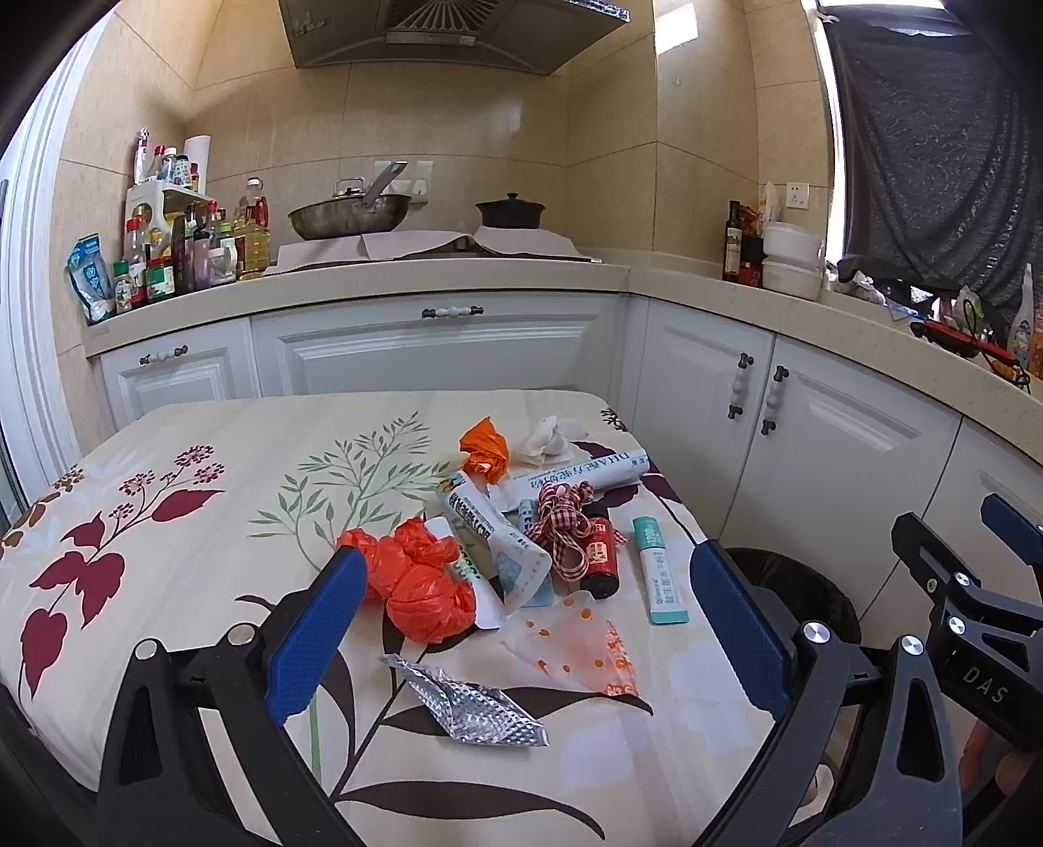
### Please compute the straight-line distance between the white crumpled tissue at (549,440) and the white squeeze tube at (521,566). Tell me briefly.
Roughly 171 mm.

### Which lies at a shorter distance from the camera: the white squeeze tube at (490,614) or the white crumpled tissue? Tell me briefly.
The white squeeze tube is closer to the camera.

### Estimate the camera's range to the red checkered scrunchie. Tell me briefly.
Somewhere near 239 mm.

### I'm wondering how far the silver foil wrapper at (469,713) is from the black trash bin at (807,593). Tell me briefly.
Close to 545 mm.

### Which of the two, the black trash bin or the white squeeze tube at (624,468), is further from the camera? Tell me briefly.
The black trash bin.

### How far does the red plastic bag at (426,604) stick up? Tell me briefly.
I'd say 40 mm.

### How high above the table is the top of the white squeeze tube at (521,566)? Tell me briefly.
It reaches 35 mm.

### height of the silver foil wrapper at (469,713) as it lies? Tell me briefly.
Its top is 18 mm up.

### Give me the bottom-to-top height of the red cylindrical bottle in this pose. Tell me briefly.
It stands 26 mm high.

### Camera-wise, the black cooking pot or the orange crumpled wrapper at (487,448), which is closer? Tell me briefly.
The orange crumpled wrapper is nearer.

